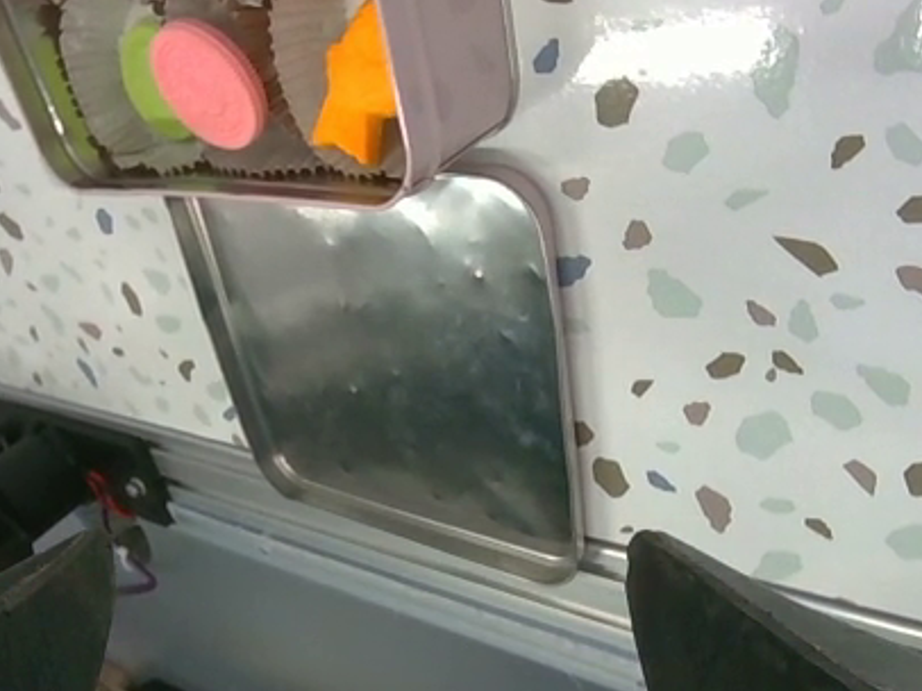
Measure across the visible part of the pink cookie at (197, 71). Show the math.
Physical span ~ 4.4 cm
Edges: (158, 32), (259, 133)
Span in the image = sqrt((259 - 158)**2 + (133 - 32)**2) = 143 px
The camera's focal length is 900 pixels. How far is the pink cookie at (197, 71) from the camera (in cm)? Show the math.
Depth = focal length * physical span / span in the image = 900 * 4.4 / 143 = 27.7 cm
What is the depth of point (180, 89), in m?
0.30
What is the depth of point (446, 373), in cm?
36.5
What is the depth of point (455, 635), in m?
0.48
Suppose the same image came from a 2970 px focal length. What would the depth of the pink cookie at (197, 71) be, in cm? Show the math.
Depth = focal length * physical span / span in the image = 2970 * 4.4 / 143 = 91.4 cm
